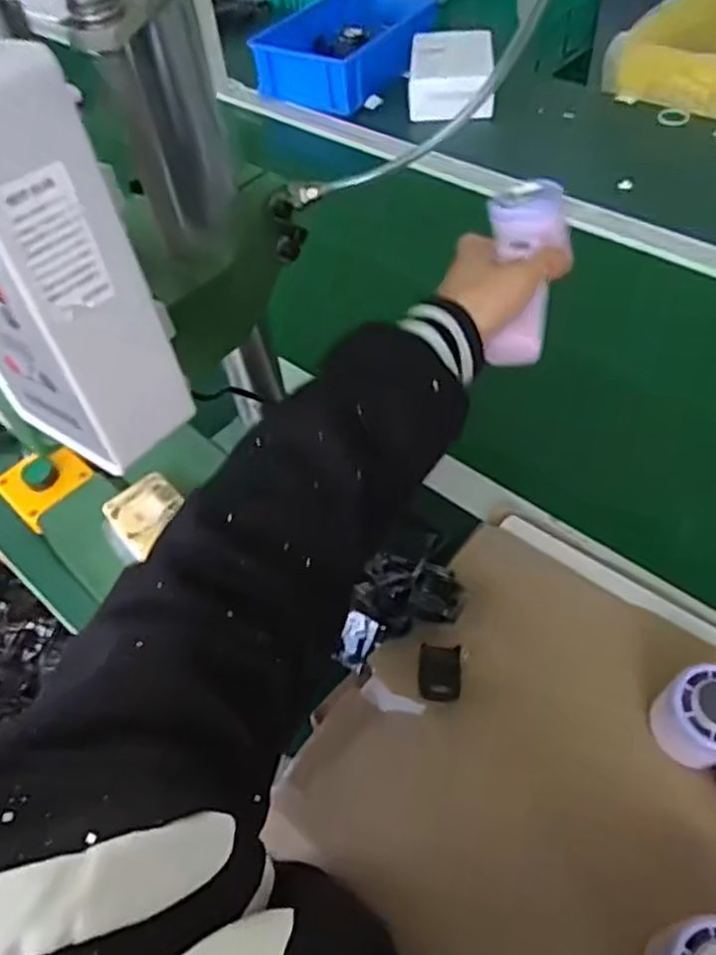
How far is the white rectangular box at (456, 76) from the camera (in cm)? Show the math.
Opposite edges: (450, 31), (450, 120)
True size: about 13.6 cm
Size in the image = 120 - 31 = 89 px
Focal length: about 700 px
Depth = focal length * true size / size in the image = 700 * 13.6 / 89 = 107.0 cm
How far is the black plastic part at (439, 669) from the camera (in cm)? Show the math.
Opposite edges: (439, 646), (439, 703)
True size: about 4.2 cm
Size in the image = 703 - 646 = 57 px
Depth = focal length * true size / size in the image = 700 * 4.2 / 57 = 51.6 cm
